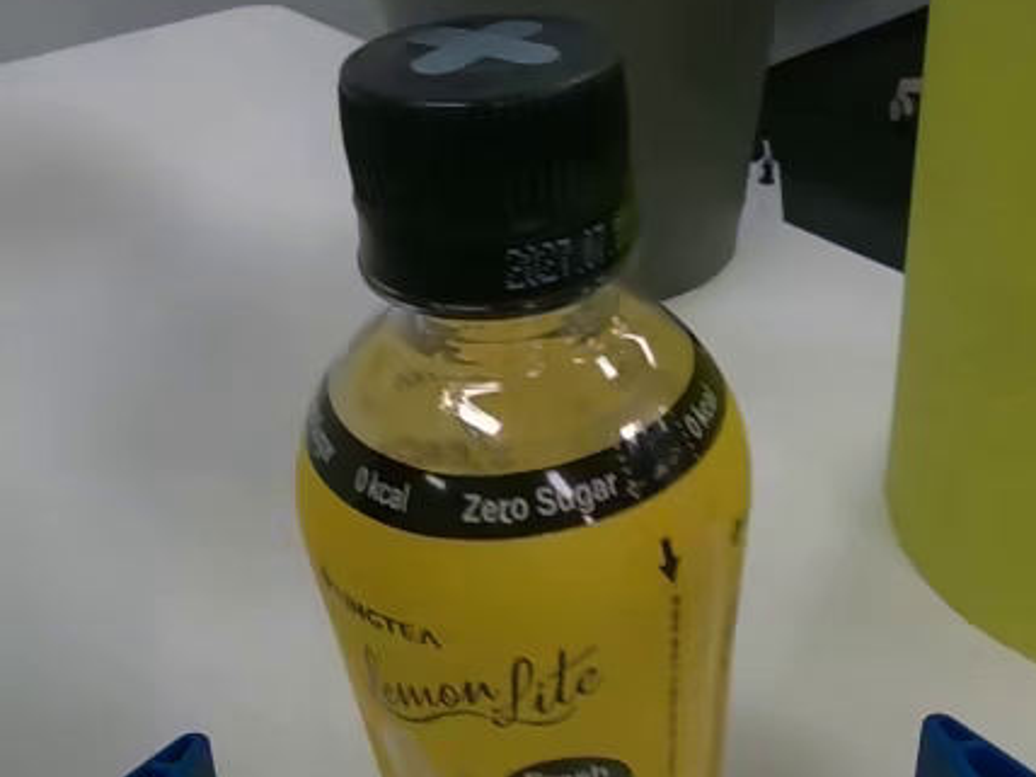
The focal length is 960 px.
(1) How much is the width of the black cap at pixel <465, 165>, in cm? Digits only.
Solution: 3
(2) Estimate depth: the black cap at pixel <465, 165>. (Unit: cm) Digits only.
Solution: 9
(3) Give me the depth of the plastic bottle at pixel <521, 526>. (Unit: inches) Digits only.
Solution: 4
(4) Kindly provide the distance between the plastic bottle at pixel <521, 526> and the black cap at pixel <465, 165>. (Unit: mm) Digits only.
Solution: 39
